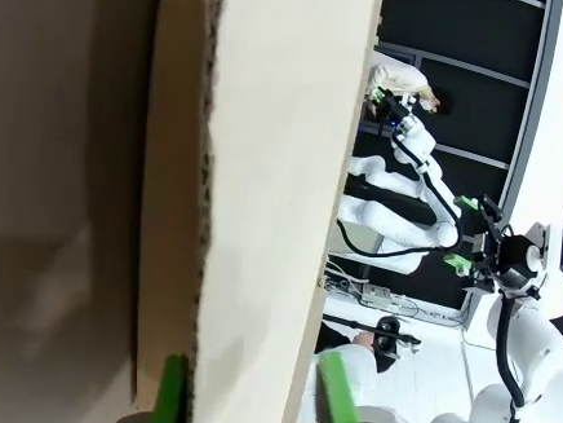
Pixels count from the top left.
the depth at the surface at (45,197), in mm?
Depth: 158 mm.
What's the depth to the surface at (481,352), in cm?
472.6 cm from the camera.
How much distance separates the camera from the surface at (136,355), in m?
That's 0.271 m.
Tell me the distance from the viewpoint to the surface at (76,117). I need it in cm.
Roughly 16.6 cm.
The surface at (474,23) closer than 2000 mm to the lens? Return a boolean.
False
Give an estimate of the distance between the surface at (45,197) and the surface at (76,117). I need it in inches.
~1.3 in
